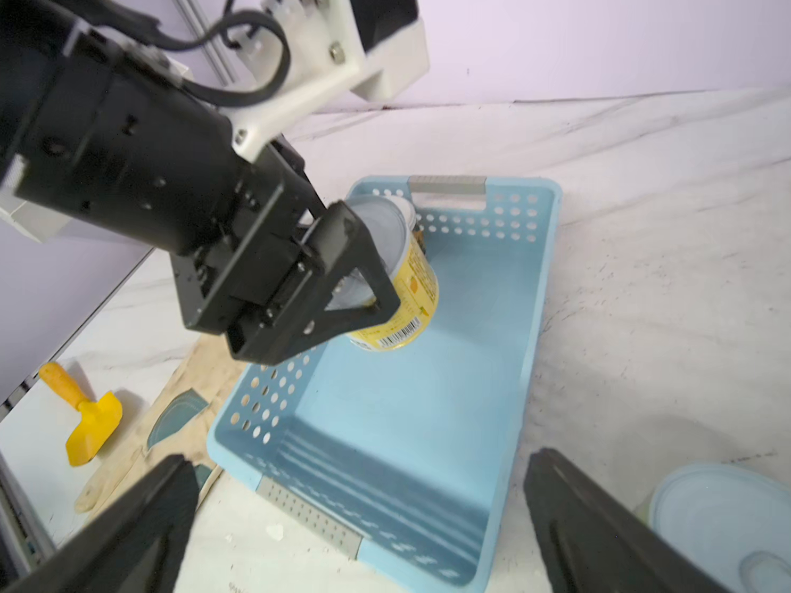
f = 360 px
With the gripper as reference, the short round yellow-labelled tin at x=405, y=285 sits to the right.
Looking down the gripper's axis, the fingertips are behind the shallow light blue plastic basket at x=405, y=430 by 15.5 centimetres.
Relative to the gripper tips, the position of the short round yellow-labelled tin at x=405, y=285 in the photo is higher.
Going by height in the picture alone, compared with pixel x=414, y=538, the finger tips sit higher.
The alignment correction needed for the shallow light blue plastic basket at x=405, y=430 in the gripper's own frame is 4.0 centimetres right and 16.9 centimetres down.
